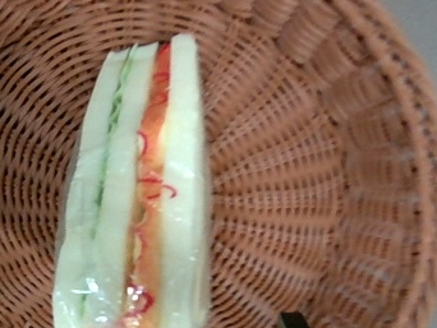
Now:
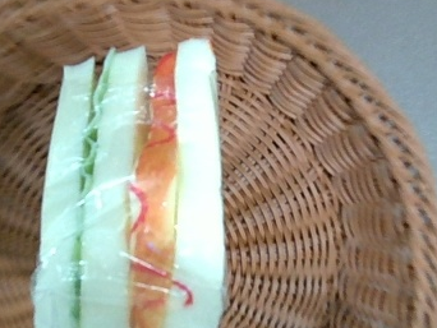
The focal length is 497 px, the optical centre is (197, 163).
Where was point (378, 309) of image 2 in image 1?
[380, 257]
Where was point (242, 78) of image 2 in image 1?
[249, 20]
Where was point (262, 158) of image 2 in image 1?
[268, 103]
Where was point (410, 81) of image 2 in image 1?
[420, 28]
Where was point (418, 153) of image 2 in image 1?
[429, 93]
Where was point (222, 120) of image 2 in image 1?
[228, 63]
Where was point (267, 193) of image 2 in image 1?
[273, 138]
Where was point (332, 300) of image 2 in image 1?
[332, 251]
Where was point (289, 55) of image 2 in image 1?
out of view
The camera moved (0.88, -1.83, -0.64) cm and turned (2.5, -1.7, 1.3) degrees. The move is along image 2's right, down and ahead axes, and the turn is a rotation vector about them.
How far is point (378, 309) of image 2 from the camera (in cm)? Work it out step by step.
Match in image 1: (380, 257)
Lens distortion: small
With the camera's turn undone = (380, 257) rotated by (-2.5, 1.7, -1.3) degrees = (401, 276)
Parallax in y = 276 − 309 = -33 px
Pixels from centre = 276 − 163 = 113 px
Depth = (focal length × move down − pixels from centre × move ahead) / parallax = (497 × (-1.83) − 113 × (-0.64)) / (-33) = (-909.51 − (-72.32)) / (-33) = -837.19 / (-33) = 25.4 cm
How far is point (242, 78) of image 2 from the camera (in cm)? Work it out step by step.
Match in image 1: (249, 20)
Lens distortion: small
With the camera's turn undone = (249, 20) rotated by (-2.5, 1.7, -1.3) degrees = (260, 41)
Parallax in y = 41 − 78 = -37 px
Pixels from centre = 41 − 163 = -122 px
Depth = (focal length × move down − pixels from centre × move ahead) / parallax = (497 × (-1.83) − (-122) × (-0.64)) / (-37) = (-909.51 − 78.08) / (-37) = -987.59 / (-37) = 26.7 cm
